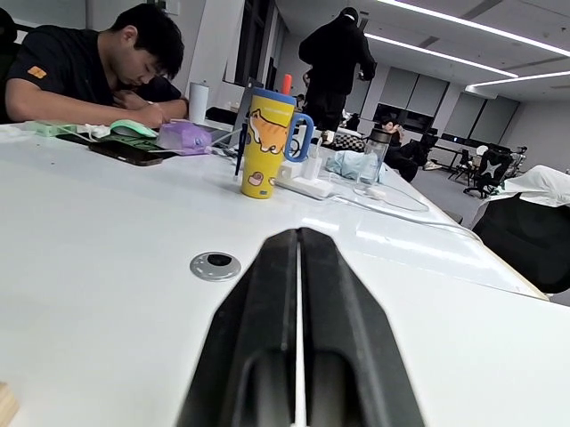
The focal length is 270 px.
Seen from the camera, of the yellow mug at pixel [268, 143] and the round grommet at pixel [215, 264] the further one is the yellow mug.
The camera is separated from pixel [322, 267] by 7.1 cm.
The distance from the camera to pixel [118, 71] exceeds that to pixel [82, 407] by 76.7 cm.
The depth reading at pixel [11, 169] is 42.0 cm.
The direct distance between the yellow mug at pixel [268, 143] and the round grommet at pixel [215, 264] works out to 28.6 cm.
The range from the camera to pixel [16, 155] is 47.6 cm.
